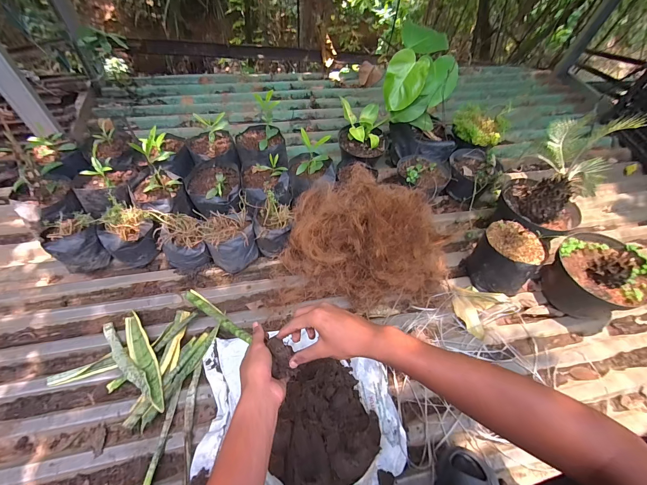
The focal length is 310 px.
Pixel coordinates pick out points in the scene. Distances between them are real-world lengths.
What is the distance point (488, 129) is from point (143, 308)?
117.9 centimetres

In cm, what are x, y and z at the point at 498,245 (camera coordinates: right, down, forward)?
(45.5, 0.8, 80.0)

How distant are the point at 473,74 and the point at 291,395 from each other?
176.4 centimetres

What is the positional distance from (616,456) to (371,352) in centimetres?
23.2

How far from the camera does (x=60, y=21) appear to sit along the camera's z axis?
3.879 ft

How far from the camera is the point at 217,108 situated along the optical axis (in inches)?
50.61

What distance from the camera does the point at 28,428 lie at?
625 millimetres

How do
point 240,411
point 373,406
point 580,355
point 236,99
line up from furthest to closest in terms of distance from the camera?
point 236,99 → point 580,355 → point 373,406 → point 240,411

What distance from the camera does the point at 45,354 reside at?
71.2cm

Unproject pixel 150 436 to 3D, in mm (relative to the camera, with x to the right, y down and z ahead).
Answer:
(-354, 397, 627)

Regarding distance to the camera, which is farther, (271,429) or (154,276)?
(154,276)

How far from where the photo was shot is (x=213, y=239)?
2.596 ft

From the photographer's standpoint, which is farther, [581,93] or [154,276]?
[581,93]

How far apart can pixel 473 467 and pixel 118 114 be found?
1581mm

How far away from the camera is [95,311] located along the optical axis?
768 millimetres

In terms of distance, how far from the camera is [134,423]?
623 millimetres

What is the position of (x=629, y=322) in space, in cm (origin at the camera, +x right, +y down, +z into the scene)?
(83.4, 21.9, 83.8)

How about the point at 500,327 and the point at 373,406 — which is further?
the point at 500,327

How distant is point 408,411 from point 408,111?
81.7cm

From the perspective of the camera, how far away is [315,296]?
0.832m

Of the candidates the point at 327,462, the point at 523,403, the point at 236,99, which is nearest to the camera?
the point at 523,403

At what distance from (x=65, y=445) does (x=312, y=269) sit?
2.064 ft

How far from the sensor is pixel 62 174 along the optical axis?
85.6 cm
